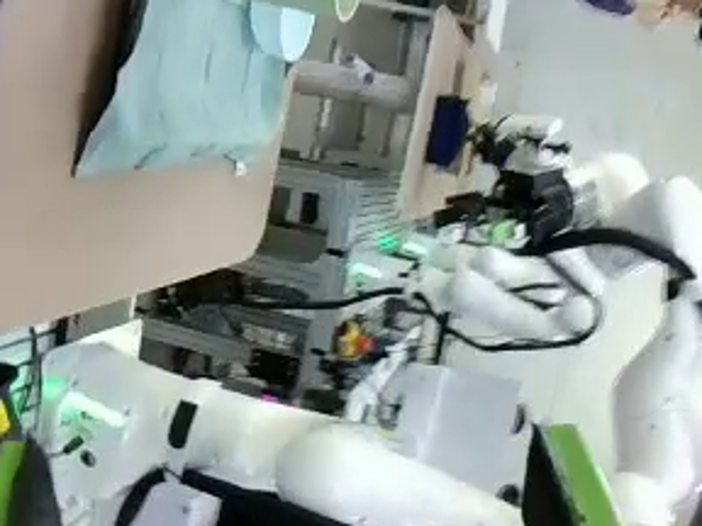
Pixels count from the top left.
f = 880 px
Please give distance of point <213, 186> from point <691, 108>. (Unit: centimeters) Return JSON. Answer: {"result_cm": 455.0}
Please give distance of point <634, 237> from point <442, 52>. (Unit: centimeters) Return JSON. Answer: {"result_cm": 146.5}
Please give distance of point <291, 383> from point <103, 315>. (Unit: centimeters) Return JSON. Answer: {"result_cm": 165.0}
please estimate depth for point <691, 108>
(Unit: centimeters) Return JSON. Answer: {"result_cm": 490.4}
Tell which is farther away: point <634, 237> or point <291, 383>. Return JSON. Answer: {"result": "point <291, 383>"}
